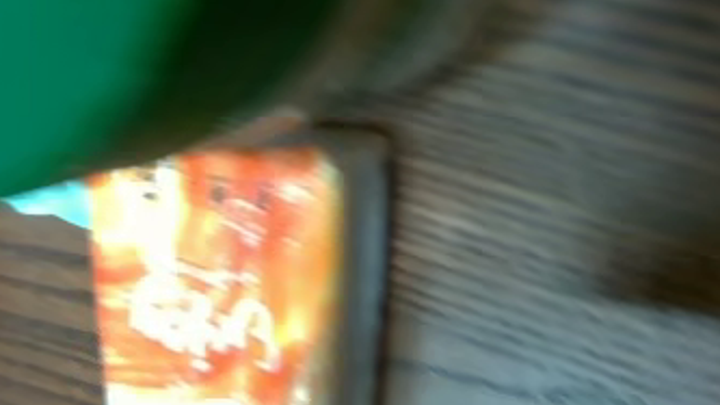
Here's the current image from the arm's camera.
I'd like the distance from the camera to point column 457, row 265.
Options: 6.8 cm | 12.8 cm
12.8 cm
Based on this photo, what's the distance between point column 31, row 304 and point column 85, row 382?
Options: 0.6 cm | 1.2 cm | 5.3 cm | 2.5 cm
2.5 cm
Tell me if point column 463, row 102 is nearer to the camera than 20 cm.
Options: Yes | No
Yes
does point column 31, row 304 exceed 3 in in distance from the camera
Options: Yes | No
Yes
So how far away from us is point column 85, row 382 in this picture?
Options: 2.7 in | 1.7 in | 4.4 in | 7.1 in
7.1 in
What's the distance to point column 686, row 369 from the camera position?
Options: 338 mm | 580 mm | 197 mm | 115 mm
115 mm
